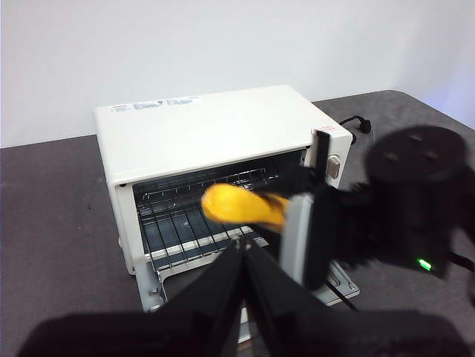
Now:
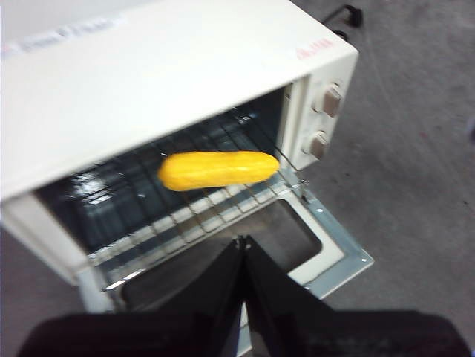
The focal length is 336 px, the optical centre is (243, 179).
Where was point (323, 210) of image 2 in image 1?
hidden
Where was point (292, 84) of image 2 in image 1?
[305, 150]
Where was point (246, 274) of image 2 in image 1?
on the gripper
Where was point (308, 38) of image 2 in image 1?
[320, 124]
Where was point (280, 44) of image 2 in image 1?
[301, 125]
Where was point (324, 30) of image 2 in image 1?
[332, 121]
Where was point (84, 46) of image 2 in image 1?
[173, 112]
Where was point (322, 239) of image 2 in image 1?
hidden
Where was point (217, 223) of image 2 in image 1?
hidden
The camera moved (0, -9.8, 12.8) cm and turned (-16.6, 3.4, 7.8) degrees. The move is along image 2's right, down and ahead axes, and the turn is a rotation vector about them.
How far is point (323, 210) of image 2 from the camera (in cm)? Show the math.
Same point in image 1: hidden, so can't triangulate
Estimated depth: about 41.9 cm
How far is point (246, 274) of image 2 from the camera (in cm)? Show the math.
Same point in image 1: it moves with the camera, so can't triangulate
Estimated depth: about 10.8 cm
